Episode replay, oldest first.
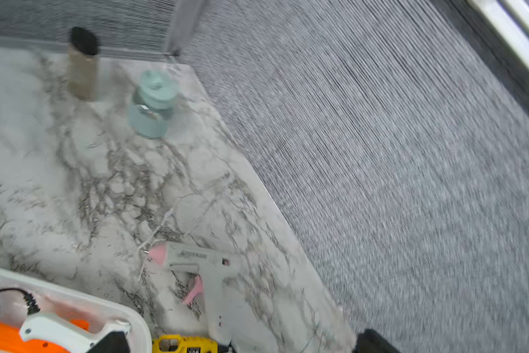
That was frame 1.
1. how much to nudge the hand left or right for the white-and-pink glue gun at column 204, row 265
0.066 m to the left to line up with the white-and-pink glue gun at column 204, row 265.
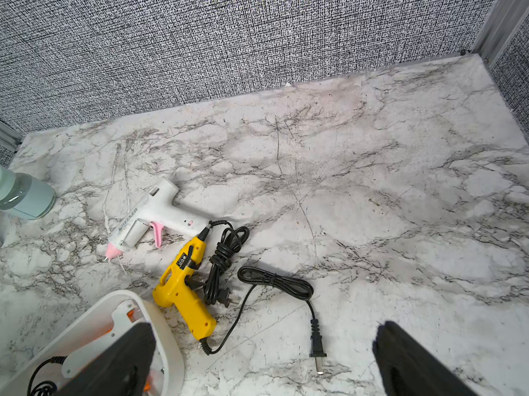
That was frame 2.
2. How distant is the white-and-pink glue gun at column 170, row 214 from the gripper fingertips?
Close to 0.359 m.
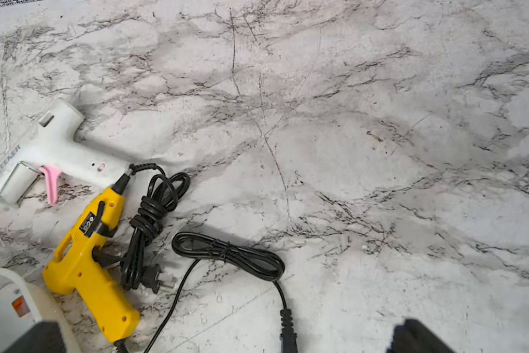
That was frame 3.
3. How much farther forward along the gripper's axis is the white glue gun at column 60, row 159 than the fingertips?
0.289 m more.
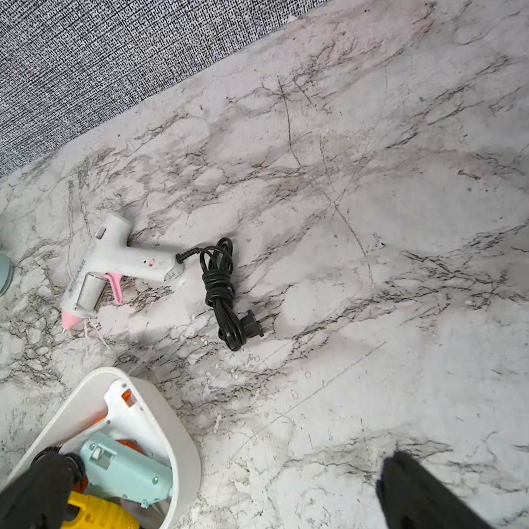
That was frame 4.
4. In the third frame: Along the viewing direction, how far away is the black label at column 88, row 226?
Roughly 0.359 m.
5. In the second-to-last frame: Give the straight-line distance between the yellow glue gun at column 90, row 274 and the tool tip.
Distance is 0.290 m.
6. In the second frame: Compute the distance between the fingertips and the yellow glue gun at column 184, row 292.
roughly 0.293 m
